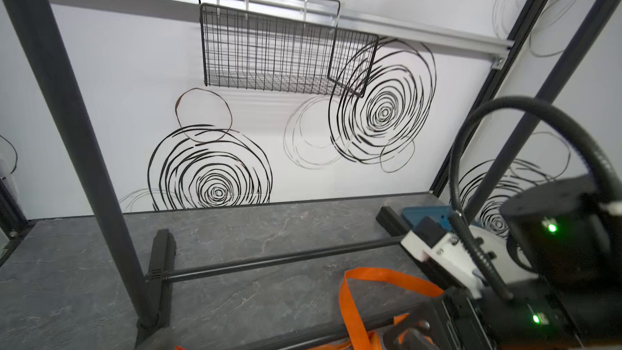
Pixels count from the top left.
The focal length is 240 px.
- three-part end effector move to the black corner post seen at (26,4): 160 mm left, 126 mm up, 119 mm forward
